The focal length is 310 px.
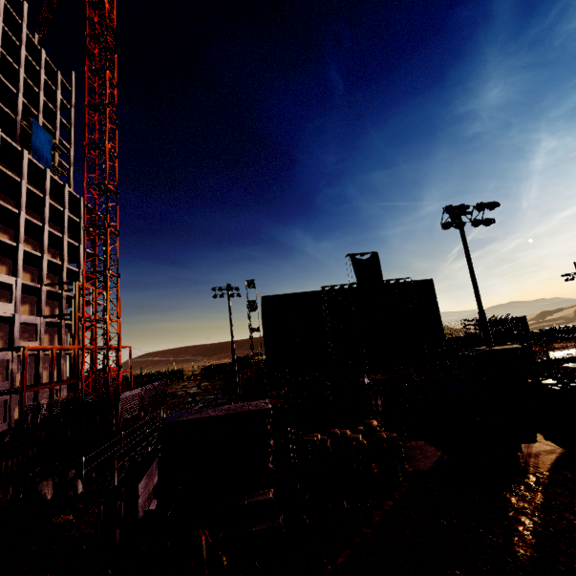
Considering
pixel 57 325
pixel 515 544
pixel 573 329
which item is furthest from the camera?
pixel 573 329

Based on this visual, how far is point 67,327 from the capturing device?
46.2 metres

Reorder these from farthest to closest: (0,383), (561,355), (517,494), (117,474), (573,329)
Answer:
1. (573,329)
2. (561,355)
3. (0,383)
4. (117,474)
5. (517,494)

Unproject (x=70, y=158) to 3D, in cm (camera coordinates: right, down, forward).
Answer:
(-3845, -2293, 5311)

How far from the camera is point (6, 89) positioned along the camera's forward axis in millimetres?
40876

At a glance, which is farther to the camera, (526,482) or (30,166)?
(30,166)

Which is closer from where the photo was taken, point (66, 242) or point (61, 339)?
point (61, 339)

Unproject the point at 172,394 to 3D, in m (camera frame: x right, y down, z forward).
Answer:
(-16.39, 15.00, 43.37)

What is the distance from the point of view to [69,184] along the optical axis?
5224cm

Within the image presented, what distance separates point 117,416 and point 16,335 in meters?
17.3

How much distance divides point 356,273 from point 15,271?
39817 millimetres

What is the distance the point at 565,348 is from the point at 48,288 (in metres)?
70.9

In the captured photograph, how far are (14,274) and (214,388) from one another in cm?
2752

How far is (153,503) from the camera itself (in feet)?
36.8

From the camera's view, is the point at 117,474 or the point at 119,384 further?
the point at 119,384

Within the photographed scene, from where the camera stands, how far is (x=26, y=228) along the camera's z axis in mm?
38835

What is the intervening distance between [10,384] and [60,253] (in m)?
18.5

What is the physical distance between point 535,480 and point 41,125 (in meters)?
66.0

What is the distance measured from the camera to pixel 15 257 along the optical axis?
3385 cm

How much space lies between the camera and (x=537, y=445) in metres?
12.9

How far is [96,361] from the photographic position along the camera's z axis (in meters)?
32.0

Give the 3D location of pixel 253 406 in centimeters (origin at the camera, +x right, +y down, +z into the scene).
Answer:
(-139, 478, 1241)

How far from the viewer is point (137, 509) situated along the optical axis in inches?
376
